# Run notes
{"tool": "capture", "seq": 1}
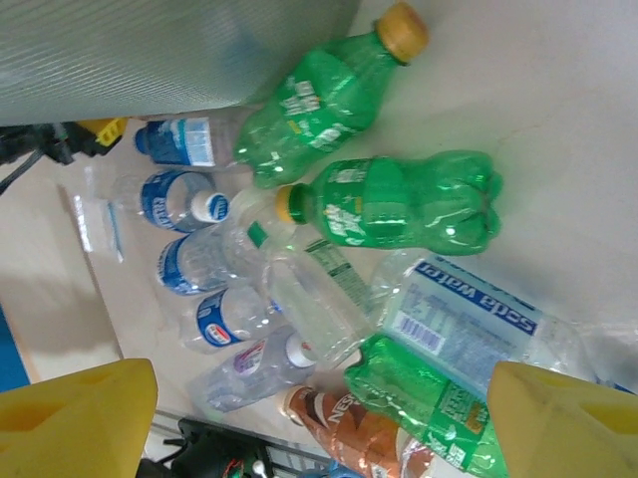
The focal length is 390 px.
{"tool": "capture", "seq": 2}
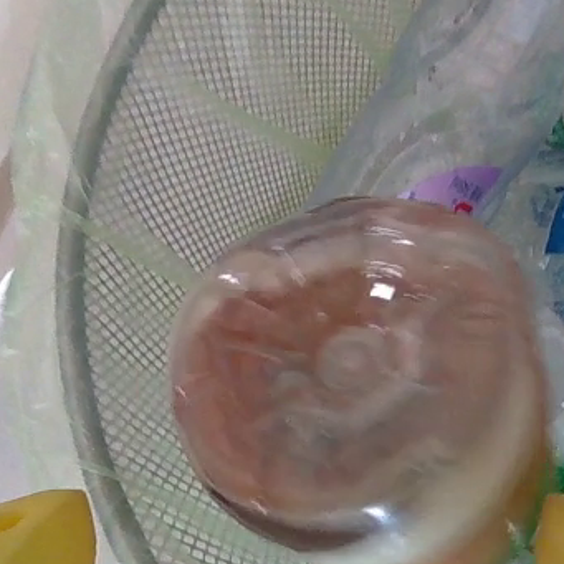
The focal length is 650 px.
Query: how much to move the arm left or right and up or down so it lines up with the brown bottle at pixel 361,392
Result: Shift 6 millimeters to the right and 16 millimeters up.
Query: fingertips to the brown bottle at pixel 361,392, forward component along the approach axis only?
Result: 10 millimeters.
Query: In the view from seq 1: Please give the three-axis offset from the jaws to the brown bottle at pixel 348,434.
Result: Should be 22 millimeters to the right, 207 millimeters down and 138 millimeters forward.
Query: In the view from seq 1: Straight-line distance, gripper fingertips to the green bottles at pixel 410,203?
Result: About 151 millimeters straight-line.
